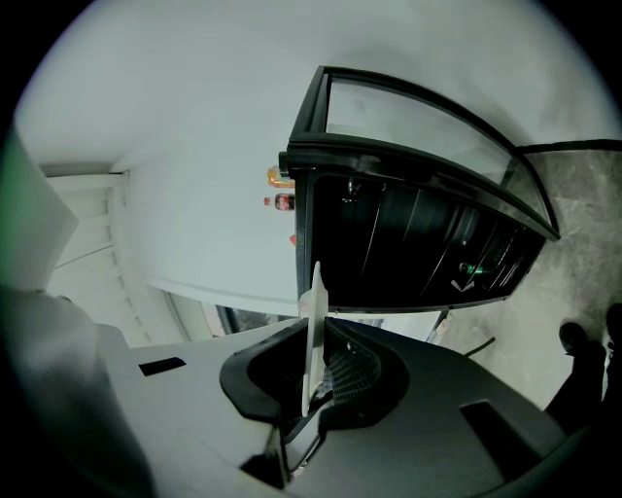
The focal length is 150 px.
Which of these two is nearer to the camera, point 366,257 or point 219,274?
point 366,257

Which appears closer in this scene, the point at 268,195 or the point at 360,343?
the point at 360,343

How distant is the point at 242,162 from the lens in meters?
0.52

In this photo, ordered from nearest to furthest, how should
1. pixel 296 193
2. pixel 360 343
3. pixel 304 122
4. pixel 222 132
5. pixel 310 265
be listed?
1. pixel 360 343
2. pixel 304 122
3. pixel 296 193
4. pixel 310 265
5. pixel 222 132

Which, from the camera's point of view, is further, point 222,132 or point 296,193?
point 222,132

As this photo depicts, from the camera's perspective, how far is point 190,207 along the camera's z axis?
1.951 feet

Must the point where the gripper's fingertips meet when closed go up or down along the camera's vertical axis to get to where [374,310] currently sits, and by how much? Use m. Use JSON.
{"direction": "down", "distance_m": 0.120}

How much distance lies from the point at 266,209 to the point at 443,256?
621 millimetres

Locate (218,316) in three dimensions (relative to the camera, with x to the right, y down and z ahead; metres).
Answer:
(-0.972, 0.655, 1.202)

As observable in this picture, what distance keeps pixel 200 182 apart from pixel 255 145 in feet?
1.04

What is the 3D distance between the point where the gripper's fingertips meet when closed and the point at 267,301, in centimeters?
79.4

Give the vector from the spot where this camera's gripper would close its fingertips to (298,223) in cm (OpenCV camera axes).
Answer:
(-2.8, -10.1, 15.8)

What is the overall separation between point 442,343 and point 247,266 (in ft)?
4.89

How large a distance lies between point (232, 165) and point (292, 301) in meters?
0.74

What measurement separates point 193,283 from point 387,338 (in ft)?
3.76

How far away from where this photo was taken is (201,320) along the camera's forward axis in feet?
3.85

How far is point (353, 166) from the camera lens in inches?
6.74

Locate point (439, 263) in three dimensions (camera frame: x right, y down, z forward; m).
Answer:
(0.333, 0.037, 0.334)

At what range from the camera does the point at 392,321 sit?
39.96 inches

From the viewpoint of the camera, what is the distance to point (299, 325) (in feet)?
0.32

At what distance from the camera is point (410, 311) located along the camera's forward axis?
384 millimetres

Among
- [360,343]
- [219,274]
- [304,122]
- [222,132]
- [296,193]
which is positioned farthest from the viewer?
[219,274]

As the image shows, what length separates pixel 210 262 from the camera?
28.56 inches

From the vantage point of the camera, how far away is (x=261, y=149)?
50.9 centimetres

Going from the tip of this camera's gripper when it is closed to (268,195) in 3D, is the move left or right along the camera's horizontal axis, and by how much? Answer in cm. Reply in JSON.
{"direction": "left", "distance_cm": 18.5}

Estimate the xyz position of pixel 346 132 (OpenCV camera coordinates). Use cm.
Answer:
(4.4, -18.0, 19.0)

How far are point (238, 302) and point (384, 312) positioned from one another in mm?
821
